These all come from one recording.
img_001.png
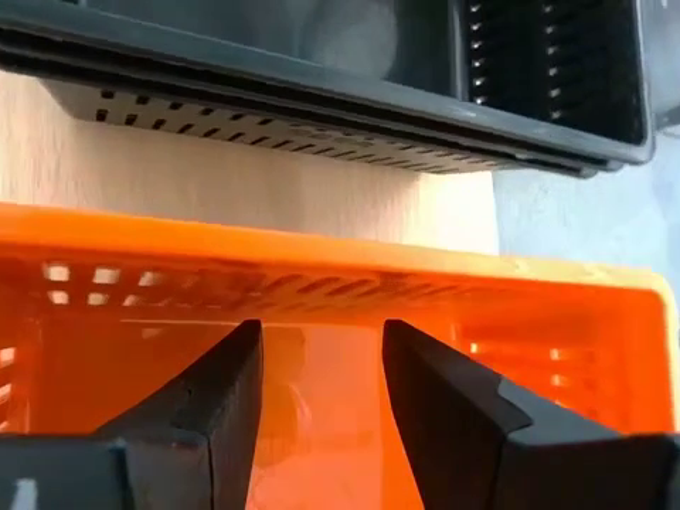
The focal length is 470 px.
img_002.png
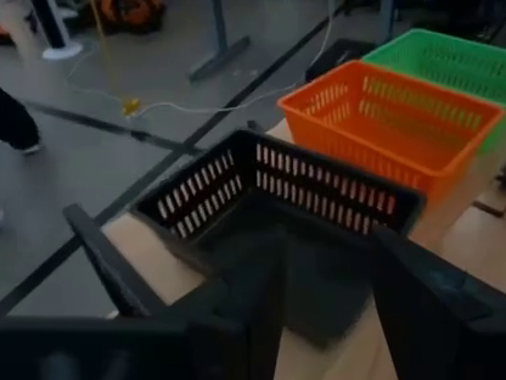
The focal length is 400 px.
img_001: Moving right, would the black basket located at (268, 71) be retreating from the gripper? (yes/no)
No.

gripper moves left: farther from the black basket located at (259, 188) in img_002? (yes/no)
No.

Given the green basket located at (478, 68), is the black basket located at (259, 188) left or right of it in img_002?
Left.

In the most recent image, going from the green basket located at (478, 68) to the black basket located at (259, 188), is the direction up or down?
Down.

